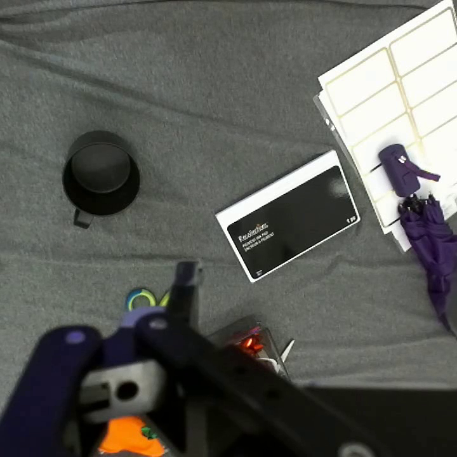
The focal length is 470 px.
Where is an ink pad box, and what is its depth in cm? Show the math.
Pixel: (291, 218)
Endpoints: (233, 249), (347, 185)
Size in pixels = √((347 - 233)² + (249 - 185)²) = 131 px
Physical size ≈ 19.4 cm
Depth = focal length × physical size / size in pixels = 470 × 19.4 / 131 = 69.6 cm
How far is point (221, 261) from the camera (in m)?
0.68
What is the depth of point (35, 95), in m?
0.54
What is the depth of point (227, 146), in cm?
62.6
